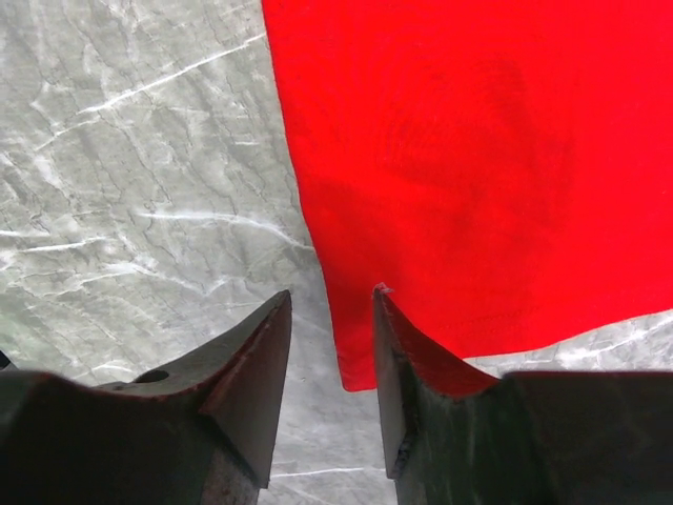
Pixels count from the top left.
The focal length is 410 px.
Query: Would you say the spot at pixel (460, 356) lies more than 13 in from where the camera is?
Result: no
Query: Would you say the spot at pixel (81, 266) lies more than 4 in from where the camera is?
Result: yes
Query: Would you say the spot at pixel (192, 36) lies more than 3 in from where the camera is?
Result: yes
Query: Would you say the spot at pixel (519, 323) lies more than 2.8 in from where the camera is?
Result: yes
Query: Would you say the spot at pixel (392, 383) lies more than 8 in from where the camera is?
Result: no
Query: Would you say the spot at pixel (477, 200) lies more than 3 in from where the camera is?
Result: yes
